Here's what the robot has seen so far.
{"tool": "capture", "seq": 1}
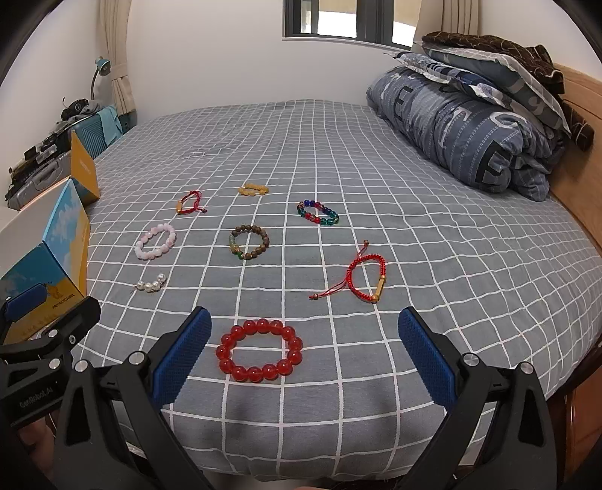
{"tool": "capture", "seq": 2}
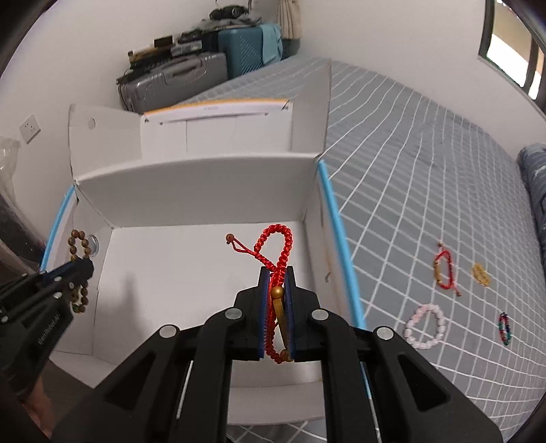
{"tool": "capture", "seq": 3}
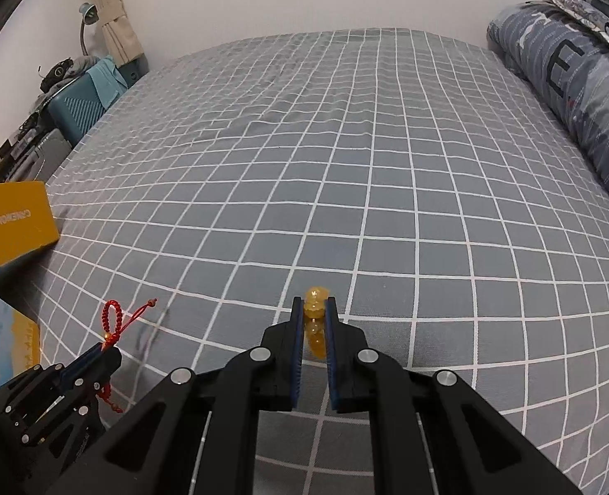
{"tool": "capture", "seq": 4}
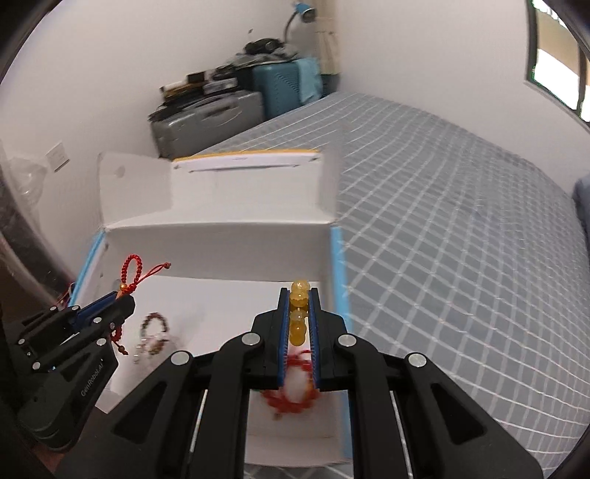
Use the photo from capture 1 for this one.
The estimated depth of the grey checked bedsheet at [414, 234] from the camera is 0.33 m.
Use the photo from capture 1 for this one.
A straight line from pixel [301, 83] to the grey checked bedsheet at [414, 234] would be 1.09 m long.
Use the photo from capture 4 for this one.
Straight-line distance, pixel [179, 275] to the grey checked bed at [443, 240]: 0.50 m.
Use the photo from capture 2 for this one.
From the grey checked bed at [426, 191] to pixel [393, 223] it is 0.17 m.
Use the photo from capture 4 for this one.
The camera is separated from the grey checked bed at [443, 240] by 0.40 m.
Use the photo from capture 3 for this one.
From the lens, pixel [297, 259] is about 0.21 m away.
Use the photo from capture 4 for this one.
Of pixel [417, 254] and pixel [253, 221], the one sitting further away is pixel [417, 254].
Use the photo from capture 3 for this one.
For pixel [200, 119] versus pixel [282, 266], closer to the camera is pixel [282, 266].
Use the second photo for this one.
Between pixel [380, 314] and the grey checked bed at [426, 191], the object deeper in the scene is the grey checked bed at [426, 191].
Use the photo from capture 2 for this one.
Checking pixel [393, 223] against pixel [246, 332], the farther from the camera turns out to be pixel [393, 223].
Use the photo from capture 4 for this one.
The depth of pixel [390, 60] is 0.79 m.
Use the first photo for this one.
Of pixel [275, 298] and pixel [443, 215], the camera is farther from pixel [443, 215].
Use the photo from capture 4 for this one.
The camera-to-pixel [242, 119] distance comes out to 0.81 m.
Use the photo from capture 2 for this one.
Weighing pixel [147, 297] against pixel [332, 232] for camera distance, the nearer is pixel [332, 232].
